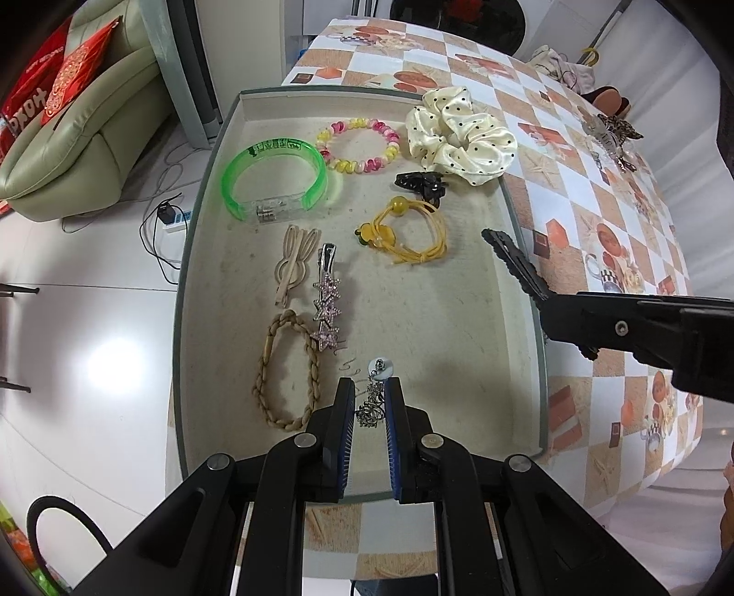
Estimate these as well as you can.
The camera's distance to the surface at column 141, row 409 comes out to 23.4 inches.
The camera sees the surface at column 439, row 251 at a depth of 7.2 inches.
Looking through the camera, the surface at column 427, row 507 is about 5.8 inches away.
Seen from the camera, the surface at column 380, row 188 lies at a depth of 7.7 inches.
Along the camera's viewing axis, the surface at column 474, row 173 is 7.0 inches out.
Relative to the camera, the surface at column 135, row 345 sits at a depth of 24.9 inches.
